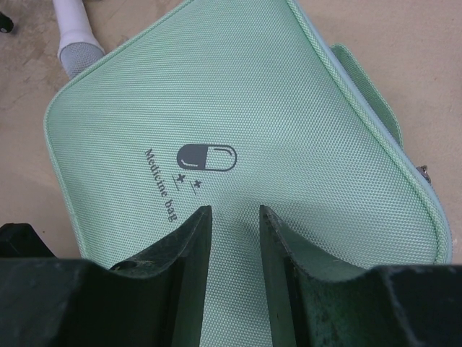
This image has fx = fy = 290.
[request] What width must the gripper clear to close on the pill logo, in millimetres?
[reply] 16mm.
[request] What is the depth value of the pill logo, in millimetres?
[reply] 180mm.
